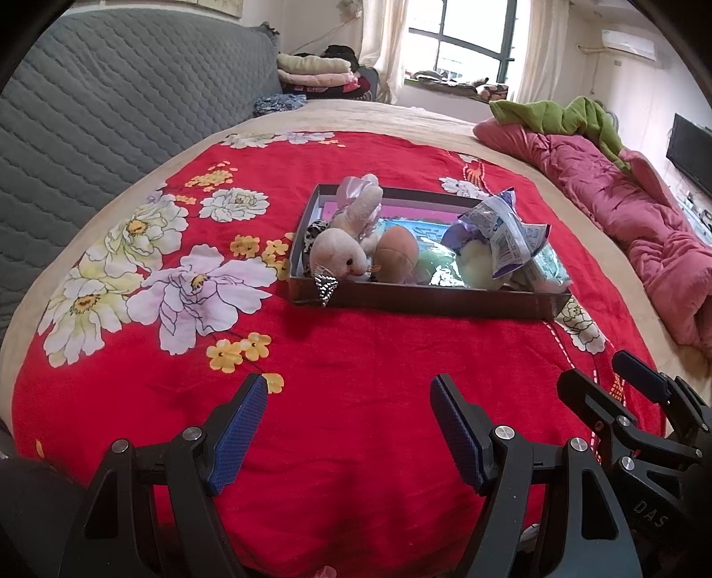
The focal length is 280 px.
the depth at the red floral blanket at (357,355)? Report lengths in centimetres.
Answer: 21.4 cm.
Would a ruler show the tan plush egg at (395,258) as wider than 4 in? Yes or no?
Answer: No.
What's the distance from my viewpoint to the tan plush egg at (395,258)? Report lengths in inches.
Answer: 9.1 in.
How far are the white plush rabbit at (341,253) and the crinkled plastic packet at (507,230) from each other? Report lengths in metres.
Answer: 0.156 m.
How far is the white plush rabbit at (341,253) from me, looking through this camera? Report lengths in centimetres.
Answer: 19.5 cm.
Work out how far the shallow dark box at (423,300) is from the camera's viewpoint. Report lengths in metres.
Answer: 0.236 m.
